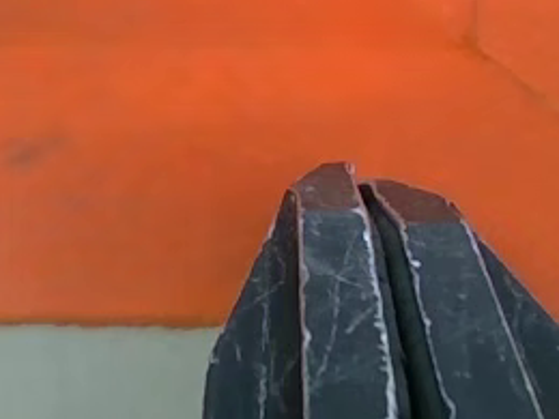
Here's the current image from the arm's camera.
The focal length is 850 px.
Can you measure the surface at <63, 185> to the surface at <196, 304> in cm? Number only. 2.4
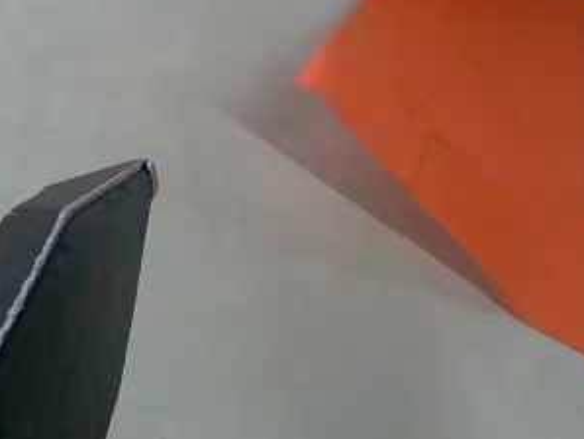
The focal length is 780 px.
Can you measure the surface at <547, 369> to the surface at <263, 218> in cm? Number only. 7.1
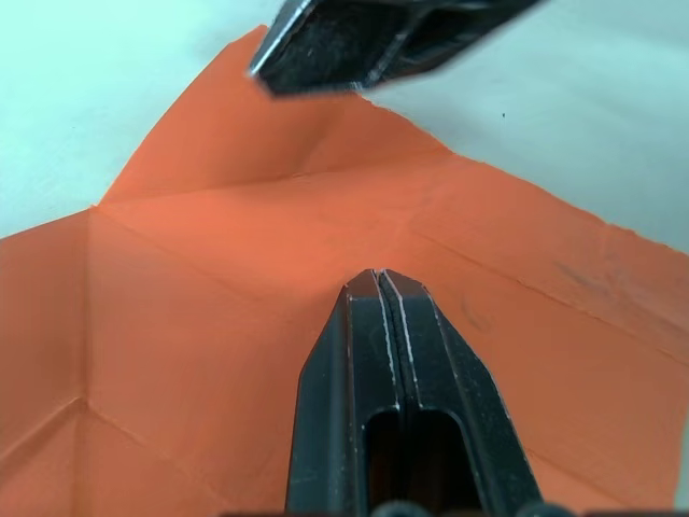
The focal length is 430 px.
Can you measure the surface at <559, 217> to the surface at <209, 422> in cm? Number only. 10.3
